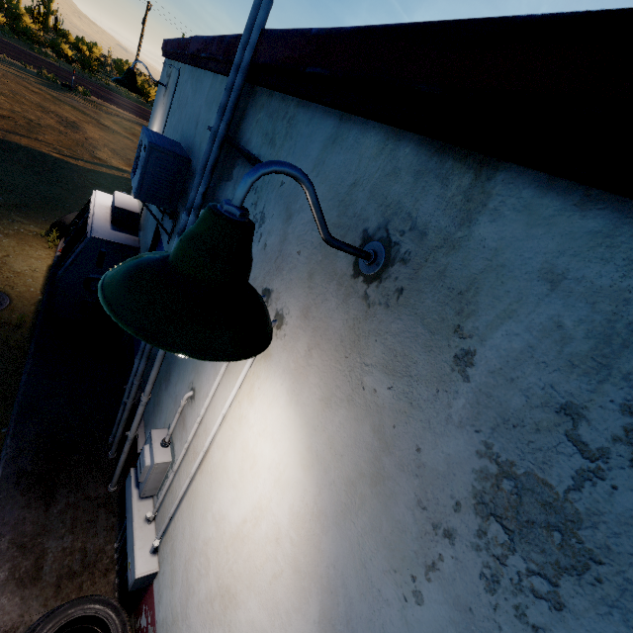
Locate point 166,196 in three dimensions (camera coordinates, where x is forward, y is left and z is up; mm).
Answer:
(3119, 1477, 1184)

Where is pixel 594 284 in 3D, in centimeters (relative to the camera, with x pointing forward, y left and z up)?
(62, -54, 6)

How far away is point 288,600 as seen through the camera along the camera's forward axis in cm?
115

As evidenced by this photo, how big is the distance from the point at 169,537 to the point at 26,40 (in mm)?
42739

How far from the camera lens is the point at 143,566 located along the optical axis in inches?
86.0

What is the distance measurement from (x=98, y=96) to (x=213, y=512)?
103 feet

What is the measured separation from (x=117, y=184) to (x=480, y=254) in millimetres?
13825

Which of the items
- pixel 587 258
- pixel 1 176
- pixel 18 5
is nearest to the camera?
pixel 587 258

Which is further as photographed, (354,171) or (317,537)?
(354,171)

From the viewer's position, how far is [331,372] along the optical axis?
1153 mm

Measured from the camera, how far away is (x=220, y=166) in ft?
8.15

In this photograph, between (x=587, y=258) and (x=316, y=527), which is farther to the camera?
(x=316, y=527)

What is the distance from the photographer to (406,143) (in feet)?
3.40

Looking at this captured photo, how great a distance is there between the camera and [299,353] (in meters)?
1.32

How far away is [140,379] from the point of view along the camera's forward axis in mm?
3154

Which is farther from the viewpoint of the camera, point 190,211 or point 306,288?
point 190,211

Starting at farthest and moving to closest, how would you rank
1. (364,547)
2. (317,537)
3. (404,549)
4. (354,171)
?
(354,171)
(317,537)
(364,547)
(404,549)

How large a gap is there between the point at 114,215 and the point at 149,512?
442 centimetres

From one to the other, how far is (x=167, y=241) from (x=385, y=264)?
3.09 metres

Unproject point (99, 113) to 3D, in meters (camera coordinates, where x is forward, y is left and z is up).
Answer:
(19.28, 13.23, 12.38)

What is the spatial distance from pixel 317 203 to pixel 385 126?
0.52 meters

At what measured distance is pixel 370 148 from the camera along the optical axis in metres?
1.17

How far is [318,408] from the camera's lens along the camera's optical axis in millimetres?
1178
